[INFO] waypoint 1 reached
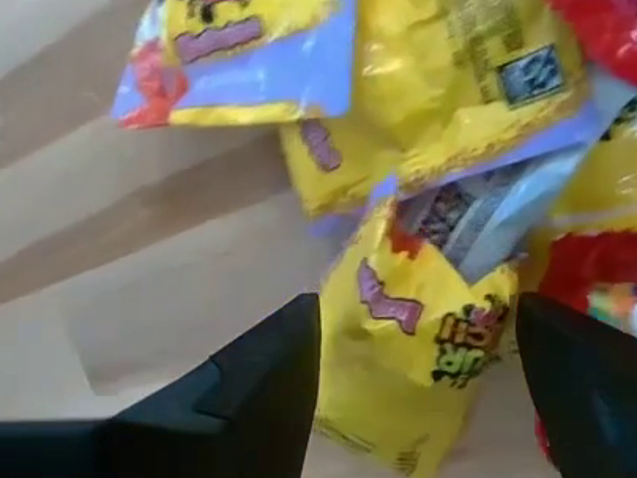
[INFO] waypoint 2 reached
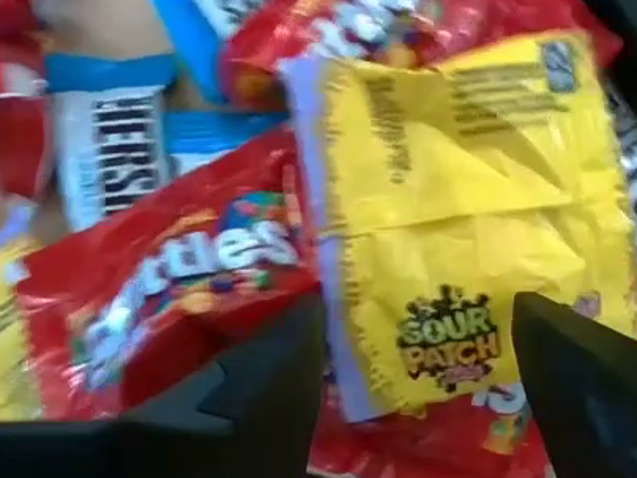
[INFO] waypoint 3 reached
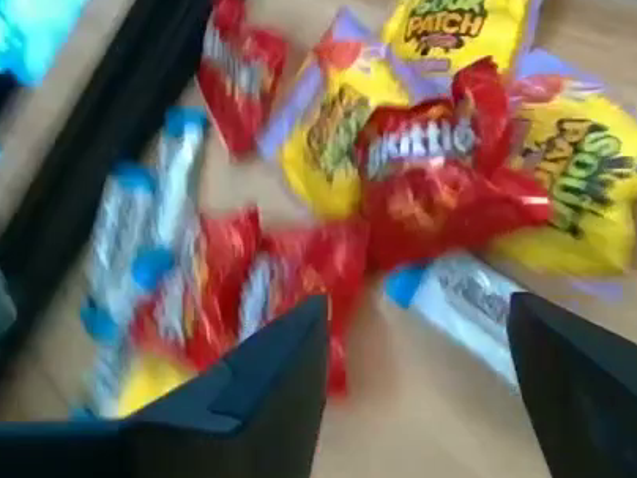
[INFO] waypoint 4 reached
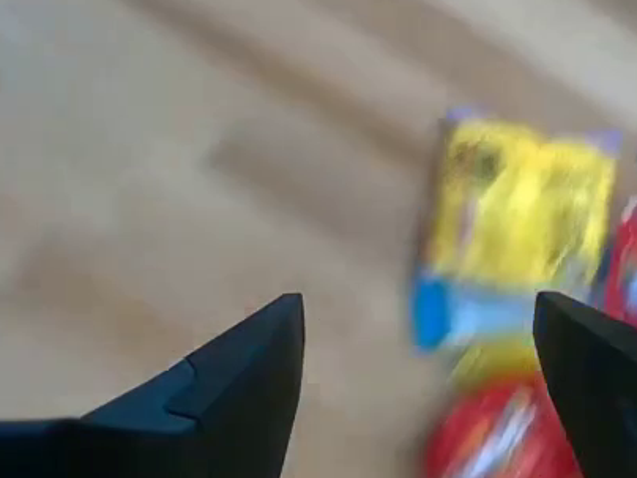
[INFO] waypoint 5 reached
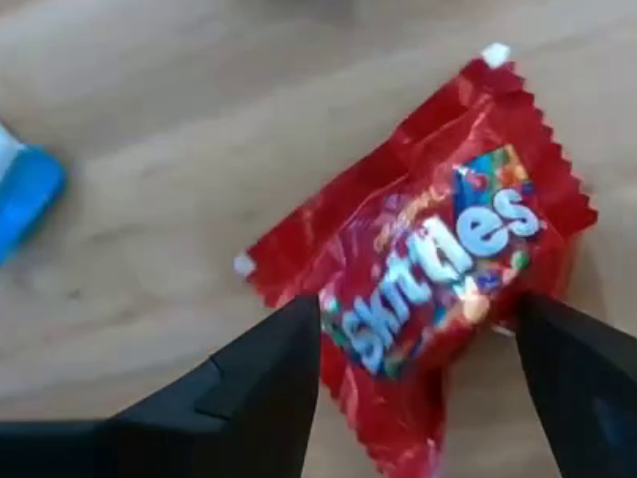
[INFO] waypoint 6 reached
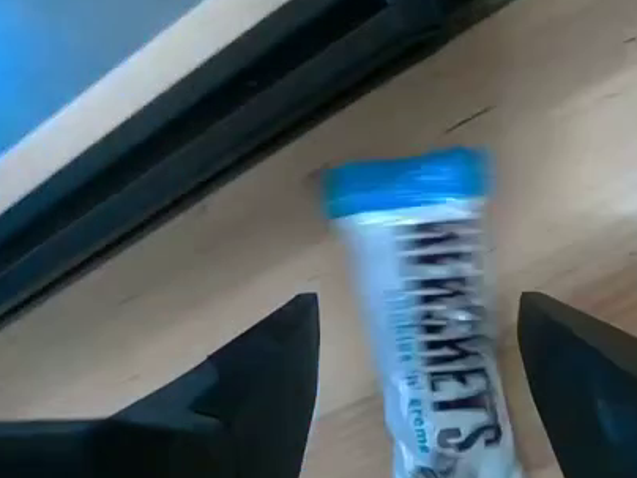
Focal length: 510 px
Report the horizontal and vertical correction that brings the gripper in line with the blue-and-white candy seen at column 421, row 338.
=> Translate 0.2 cm to the left and 0.6 cm down.
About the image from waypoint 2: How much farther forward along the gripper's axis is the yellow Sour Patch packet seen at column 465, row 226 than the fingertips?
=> 1.3 cm forward.
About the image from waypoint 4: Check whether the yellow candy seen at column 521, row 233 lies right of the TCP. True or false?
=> True
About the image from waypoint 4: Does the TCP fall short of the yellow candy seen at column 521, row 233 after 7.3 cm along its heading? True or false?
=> True
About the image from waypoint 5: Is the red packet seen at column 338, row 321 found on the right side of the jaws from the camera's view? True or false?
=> False
